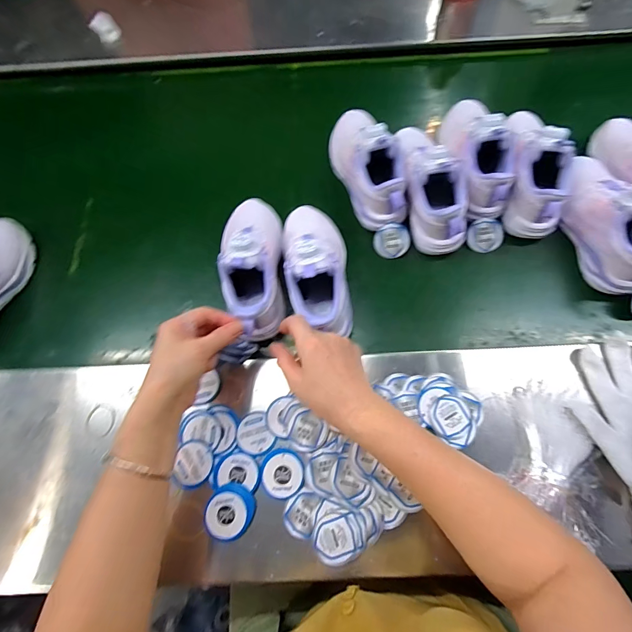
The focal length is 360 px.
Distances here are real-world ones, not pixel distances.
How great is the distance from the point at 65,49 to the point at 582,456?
1.112 meters

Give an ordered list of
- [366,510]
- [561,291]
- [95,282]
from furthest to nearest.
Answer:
[95,282]
[561,291]
[366,510]

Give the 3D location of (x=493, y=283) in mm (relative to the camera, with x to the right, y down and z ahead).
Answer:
(255, -47, 492)

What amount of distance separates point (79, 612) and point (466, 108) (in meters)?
0.752

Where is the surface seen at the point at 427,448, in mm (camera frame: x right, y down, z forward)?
(99, 114, 310)

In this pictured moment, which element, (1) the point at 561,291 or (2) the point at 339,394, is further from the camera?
(1) the point at 561,291

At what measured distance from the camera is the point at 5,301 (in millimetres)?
532

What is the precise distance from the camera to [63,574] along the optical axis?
0.310 m

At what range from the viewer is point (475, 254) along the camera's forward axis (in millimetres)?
509

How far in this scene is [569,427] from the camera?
38.6 centimetres

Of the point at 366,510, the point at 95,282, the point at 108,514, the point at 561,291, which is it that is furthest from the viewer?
the point at 95,282

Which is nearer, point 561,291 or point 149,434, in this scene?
point 149,434

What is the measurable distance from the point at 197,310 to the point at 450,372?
0.309 m

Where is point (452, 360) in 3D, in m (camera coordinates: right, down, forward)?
(0.175, 0.055, 0.443)

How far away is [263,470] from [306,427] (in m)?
0.065

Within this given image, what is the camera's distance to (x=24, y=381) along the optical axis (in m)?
0.479

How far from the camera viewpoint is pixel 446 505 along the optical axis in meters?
0.300

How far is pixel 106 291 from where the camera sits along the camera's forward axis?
0.548 meters

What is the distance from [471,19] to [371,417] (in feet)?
2.566

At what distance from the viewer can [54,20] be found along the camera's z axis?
2.383ft

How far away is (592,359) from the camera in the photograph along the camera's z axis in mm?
411

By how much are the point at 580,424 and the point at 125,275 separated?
2.065ft

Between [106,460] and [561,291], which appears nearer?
[106,460]
